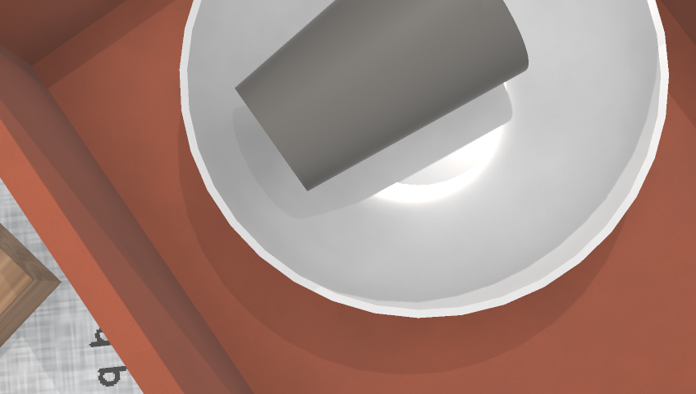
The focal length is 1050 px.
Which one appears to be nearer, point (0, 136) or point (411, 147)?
point (0, 136)

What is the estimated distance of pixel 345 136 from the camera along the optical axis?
39.1 cm

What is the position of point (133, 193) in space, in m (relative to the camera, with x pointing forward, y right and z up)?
(0.453, -0.093, 0.002)

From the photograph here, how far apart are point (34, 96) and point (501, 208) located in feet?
0.639

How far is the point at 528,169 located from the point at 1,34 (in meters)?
0.221

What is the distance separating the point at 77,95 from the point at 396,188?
146 mm

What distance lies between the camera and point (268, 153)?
1.428ft

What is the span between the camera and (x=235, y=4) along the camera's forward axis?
42.7 centimetres

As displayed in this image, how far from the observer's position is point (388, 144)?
40.7 centimetres

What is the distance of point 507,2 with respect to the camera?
0.446 m

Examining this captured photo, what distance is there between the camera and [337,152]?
15.55 inches

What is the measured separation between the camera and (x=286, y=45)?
40.2 cm

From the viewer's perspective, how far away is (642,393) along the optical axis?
0.434m

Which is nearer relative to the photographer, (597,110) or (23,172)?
(23,172)

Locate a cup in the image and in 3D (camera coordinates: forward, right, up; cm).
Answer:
(377, 77), at (38.5, 1.1, 4.4)

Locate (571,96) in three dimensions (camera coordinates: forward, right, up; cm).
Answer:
(43.6, 9.3, 4.2)

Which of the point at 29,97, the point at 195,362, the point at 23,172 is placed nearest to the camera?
the point at 23,172

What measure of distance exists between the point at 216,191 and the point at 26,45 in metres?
0.113
